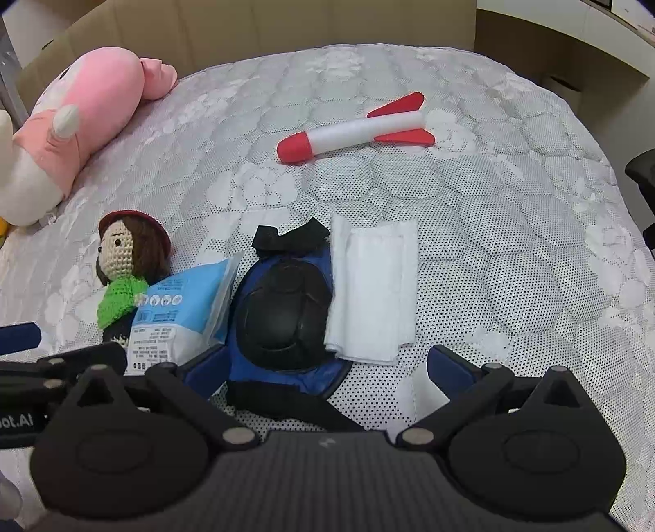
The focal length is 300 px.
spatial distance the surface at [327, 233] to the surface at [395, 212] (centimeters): 7.3
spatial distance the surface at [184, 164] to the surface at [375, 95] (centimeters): 29.1
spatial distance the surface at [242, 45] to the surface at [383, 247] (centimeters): 68.9
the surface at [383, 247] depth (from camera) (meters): 0.225
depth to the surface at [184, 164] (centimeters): 35.5
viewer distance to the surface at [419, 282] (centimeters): 23.0
